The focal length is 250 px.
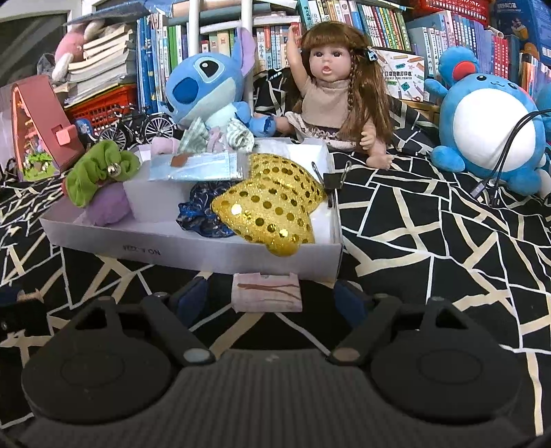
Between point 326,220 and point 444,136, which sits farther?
point 444,136

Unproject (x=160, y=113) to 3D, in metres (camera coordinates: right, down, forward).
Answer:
(-0.221, -0.212, 0.448)

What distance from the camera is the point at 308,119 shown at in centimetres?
39.7

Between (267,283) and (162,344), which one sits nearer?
(162,344)

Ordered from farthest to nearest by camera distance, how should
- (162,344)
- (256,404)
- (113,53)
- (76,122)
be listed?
(76,122), (113,53), (162,344), (256,404)

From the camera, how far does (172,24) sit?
1.278 ft

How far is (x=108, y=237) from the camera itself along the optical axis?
180 mm

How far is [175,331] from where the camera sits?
0.216 feet

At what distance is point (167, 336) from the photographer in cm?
6.2

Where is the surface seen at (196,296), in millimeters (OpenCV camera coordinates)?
(-36, 36, 114)

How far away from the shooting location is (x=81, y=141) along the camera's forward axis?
0.477m

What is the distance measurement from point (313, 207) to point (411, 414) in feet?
0.632

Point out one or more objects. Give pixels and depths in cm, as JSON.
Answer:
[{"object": "glittery gold sequin cloth star", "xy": [272, 203], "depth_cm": 17.4}, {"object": "matt white cardboard box", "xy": [193, 253], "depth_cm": 17.3}, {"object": "pink packet", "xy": [266, 292], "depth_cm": 15.7}, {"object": "patterned cloth", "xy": [430, 241], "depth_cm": 20.0}, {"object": "soft green fabric scrunchie", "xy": [96, 172], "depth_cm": 20.2}]

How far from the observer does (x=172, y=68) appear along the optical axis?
450mm

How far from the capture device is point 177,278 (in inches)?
6.97

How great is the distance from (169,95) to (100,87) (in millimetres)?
225

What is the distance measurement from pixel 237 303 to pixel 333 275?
0.218 feet

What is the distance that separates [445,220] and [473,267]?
0.230ft
